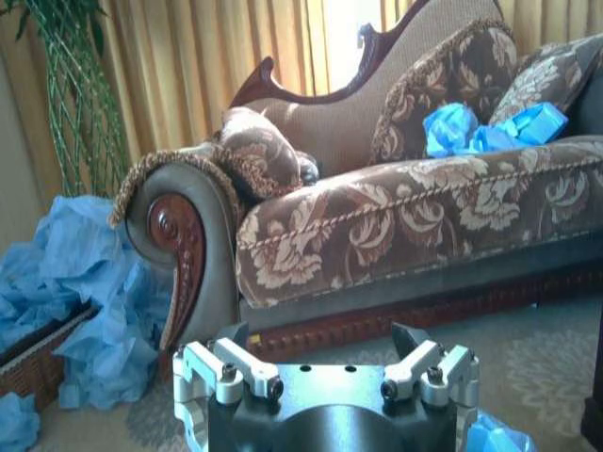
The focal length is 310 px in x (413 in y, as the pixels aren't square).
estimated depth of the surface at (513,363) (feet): 3.1
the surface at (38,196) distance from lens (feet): 6.4
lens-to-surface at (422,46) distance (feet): 5.7
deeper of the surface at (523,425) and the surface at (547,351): surface at (547,351)
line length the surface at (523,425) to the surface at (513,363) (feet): 0.7
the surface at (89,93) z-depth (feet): 5.5
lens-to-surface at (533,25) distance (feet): 8.2
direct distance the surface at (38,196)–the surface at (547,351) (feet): 8.9
